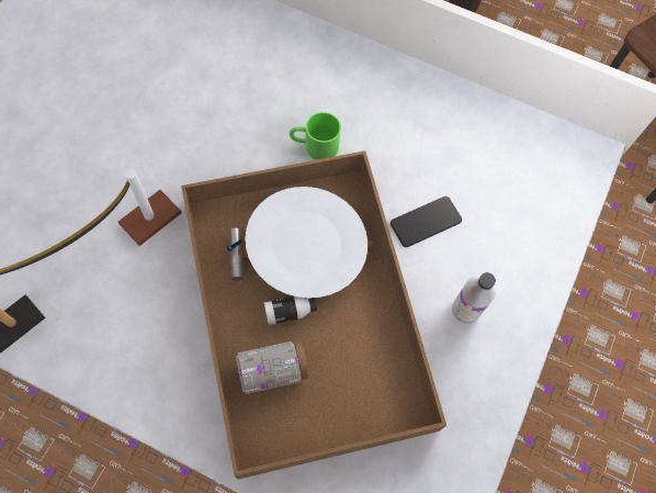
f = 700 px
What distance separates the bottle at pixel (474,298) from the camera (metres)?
1.33 metres
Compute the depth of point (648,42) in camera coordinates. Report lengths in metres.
2.15 metres
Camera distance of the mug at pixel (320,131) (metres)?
1.60 metres
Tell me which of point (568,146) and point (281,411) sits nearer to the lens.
point (281,411)
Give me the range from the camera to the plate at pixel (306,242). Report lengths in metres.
1.46 metres
